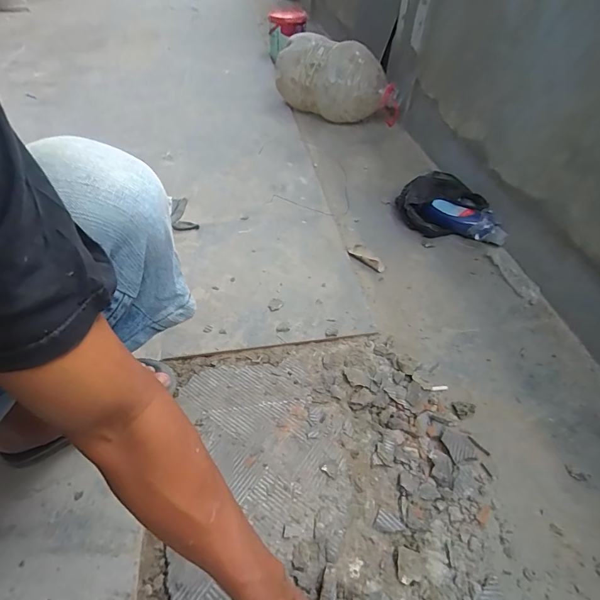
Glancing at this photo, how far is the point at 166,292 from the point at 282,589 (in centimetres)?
29.2

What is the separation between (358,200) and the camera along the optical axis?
1.089 m

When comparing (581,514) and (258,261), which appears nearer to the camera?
(581,514)

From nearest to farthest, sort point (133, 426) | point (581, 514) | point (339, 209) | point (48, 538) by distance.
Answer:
point (133, 426) < point (48, 538) < point (581, 514) < point (339, 209)

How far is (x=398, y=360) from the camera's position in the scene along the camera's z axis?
0.692 metres

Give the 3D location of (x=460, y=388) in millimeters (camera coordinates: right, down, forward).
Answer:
(279, 155, 671)

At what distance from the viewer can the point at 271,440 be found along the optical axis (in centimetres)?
58.5

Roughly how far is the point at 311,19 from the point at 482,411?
2630mm

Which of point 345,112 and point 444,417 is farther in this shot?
point 345,112

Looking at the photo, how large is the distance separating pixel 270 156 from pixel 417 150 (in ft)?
1.607

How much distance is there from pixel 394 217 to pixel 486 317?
0.370m

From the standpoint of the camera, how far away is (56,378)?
0.232m

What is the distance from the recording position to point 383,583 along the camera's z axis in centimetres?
47.4

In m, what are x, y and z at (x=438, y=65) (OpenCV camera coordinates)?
(0.404, -0.684, 1.121)

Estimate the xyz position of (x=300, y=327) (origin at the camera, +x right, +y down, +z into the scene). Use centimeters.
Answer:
(0.2, 5.1, 72.5)

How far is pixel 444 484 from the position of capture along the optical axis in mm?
551

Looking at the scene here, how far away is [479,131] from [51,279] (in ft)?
3.661

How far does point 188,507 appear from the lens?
1.024ft

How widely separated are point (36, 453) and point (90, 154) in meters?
0.468

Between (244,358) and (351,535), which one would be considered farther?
(244,358)

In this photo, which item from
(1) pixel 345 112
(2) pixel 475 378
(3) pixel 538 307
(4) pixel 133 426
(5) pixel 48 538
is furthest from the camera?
(1) pixel 345 112

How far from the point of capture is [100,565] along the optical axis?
18.31 inches

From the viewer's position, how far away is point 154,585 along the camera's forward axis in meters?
0.462
